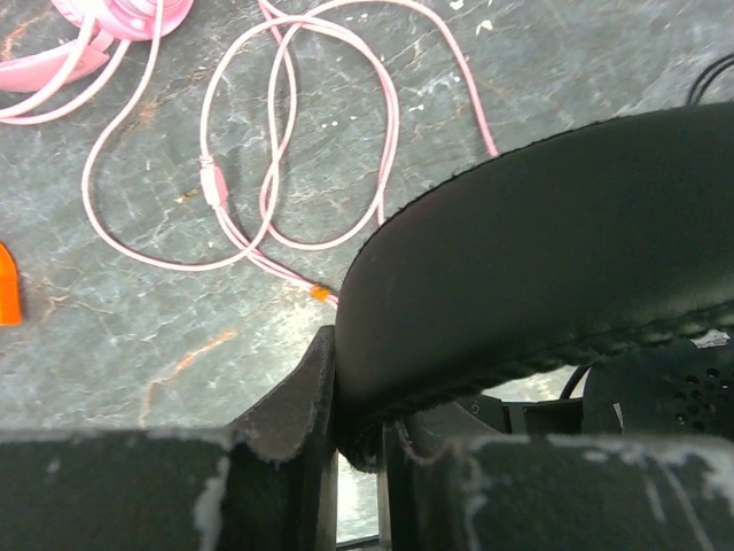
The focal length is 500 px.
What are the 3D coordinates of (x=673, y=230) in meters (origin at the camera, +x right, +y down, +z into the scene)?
(0.037, -0.006, 0.060)

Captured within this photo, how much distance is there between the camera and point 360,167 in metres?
0.346

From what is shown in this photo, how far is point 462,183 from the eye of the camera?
0.079 m

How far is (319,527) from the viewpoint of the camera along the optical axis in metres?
0.077

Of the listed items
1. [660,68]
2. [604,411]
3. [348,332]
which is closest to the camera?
[348,332]

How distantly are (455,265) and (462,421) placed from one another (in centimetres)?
2.6

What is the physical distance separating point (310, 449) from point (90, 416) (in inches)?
14.07

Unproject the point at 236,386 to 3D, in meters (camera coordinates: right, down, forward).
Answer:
(-0.093, 0.079, 0.353)

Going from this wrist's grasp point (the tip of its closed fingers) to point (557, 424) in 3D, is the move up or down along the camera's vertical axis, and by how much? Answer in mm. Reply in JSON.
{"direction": "down", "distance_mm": 36}

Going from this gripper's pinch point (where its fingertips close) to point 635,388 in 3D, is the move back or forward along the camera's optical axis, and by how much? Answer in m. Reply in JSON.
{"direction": "forward", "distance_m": 0.025}

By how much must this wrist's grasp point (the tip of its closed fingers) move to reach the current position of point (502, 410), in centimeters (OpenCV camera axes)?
(5.3, 3.1, 3.5)

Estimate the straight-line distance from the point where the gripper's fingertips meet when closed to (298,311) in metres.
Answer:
0.206

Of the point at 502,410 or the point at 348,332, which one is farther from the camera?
the point at 502,410

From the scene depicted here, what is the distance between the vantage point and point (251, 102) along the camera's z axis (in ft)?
1.139

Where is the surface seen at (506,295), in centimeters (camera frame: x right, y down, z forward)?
(1.9, 0.3, 6.8)

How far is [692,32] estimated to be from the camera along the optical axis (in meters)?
0.336

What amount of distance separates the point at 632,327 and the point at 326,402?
5.4 centimetres

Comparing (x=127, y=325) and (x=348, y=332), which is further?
(x=127, y=325)

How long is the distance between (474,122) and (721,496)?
1.107 ft

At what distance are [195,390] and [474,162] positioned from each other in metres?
0.255

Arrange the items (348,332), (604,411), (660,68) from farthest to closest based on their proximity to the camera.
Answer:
(660,68)
(604,411)
(348,332)

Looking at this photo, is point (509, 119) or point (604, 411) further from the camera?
point (509, 119)

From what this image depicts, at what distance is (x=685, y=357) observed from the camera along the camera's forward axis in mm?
171

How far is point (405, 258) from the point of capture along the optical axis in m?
0.083

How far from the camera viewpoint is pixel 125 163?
1.154ft

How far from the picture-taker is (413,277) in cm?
8.0

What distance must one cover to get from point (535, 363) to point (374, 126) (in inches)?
11.93
